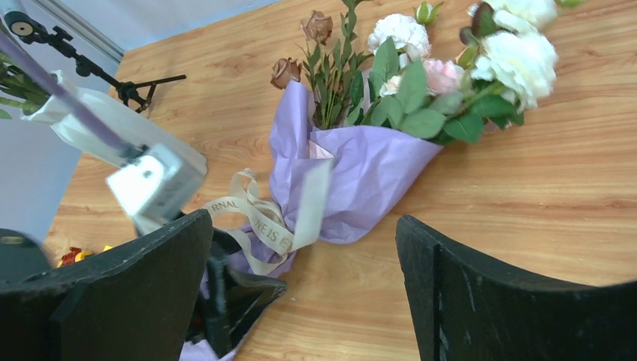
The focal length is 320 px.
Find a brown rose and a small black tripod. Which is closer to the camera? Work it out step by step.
Brown rose: at (317, 26), depth ≈ 49.5 cm
Small black tripod: at (87, 68), depth ≈ 57.9 cm
Compare the depths: 49.5 < 57.9
Closer to the camera: brown rose
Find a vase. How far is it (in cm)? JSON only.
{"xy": [136, 129], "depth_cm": 43.5}
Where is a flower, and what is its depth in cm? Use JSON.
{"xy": [516, 62], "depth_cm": 29.0}
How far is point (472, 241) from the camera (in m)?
0.343
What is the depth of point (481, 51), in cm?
32.0
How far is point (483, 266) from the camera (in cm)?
8.1
